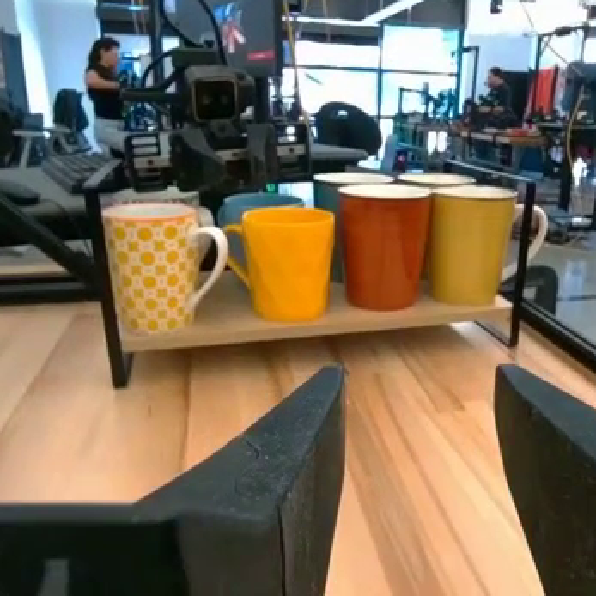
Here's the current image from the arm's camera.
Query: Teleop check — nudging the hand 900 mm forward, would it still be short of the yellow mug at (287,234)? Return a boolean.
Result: false
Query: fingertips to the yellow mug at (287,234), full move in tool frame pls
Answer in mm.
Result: 89 mm left, then 75 mm down, then 393 mm forward
